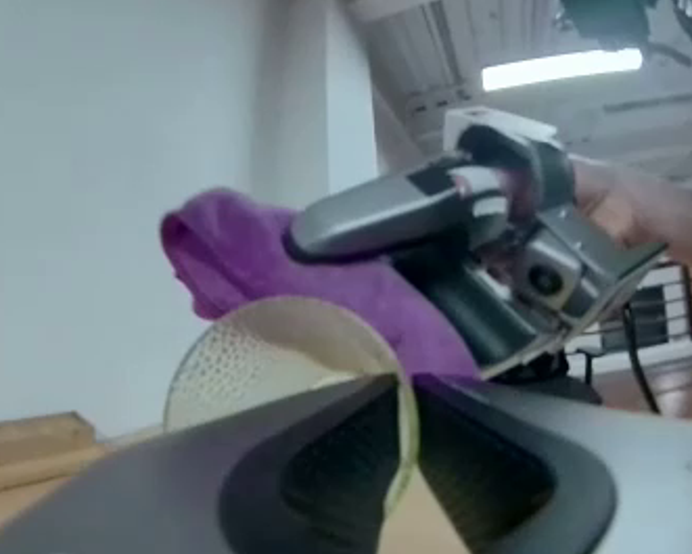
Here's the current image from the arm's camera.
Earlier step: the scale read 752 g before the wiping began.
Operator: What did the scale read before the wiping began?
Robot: The scale read 752 g.
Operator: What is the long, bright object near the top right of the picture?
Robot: It is a ceiling light.
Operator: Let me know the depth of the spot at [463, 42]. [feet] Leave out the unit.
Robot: 6.0
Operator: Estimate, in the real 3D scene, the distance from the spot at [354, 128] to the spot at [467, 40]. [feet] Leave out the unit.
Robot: 4.9
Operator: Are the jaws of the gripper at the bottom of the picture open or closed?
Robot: The gripper is closed, or nearly so, with its tips pinching the rim of a pale round object.
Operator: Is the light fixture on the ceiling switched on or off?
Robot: Switched on
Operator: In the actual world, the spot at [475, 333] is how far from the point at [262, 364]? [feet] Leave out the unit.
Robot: 0.3
